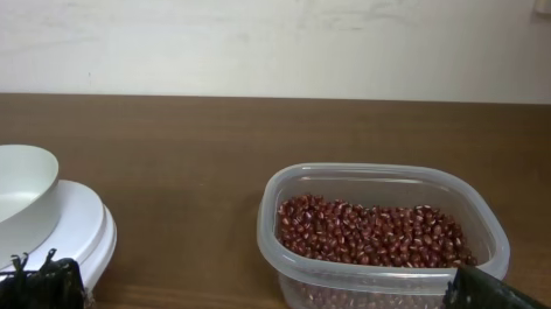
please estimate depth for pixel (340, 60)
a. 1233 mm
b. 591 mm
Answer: b
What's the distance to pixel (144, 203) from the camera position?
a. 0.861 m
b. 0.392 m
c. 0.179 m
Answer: b
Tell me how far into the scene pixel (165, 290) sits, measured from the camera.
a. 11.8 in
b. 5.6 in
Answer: a
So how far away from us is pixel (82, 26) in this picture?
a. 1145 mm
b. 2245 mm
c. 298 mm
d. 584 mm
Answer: d
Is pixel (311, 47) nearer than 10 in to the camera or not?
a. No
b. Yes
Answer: a
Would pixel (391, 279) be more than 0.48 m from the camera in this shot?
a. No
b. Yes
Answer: a
